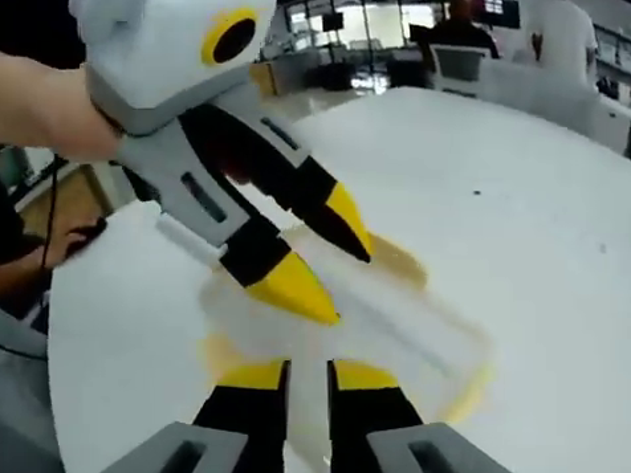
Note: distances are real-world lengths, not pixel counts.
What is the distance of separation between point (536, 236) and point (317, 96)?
4.57 meters

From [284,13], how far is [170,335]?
6189mm

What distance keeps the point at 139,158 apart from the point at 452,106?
0.82 m

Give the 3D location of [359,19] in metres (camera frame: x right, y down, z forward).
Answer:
(0.892, -4.109, 4.102)

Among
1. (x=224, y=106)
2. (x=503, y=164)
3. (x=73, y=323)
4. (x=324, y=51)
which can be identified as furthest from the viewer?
(x=324, y=51)

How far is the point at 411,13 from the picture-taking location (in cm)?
375.8

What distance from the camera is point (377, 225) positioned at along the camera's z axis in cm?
31.7

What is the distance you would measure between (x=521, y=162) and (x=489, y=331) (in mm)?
370

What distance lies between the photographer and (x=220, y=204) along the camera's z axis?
0.11 metres

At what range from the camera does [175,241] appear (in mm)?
353

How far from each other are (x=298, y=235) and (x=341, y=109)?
54.9 centimetres

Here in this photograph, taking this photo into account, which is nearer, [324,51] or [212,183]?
[212,183]

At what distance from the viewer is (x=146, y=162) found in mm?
96

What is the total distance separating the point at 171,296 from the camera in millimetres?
274

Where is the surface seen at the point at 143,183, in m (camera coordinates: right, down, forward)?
(-0.075, -0.023, 0.105)

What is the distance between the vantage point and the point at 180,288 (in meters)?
0.28

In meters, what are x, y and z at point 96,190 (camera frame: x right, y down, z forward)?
(-1.452, -0.313, 1.432)

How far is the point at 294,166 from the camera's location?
14.3cm

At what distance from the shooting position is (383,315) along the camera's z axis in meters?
0.23

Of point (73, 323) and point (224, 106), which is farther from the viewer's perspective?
point (73, 323)

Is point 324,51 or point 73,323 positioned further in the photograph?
point 324,51

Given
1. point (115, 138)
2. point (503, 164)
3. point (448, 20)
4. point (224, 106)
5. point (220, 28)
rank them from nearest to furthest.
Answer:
point (220, 28)
point (115, 138)
point (224, 106)
point (503, 164)
point (448, 20)

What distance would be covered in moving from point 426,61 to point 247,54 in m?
2.29
